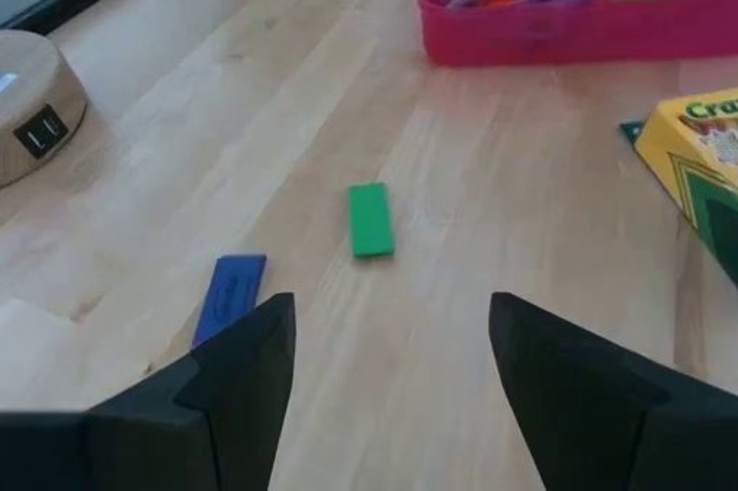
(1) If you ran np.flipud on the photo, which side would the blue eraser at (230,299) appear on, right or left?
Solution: left
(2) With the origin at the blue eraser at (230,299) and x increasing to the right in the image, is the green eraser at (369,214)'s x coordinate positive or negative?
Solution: positive
